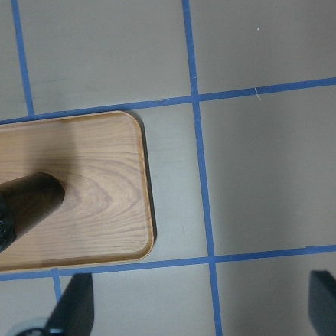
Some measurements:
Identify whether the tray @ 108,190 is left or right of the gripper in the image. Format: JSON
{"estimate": "left"}
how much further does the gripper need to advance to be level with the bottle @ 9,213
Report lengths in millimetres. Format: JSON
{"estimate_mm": 220}
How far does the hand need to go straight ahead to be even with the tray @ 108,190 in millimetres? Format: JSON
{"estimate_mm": 365}
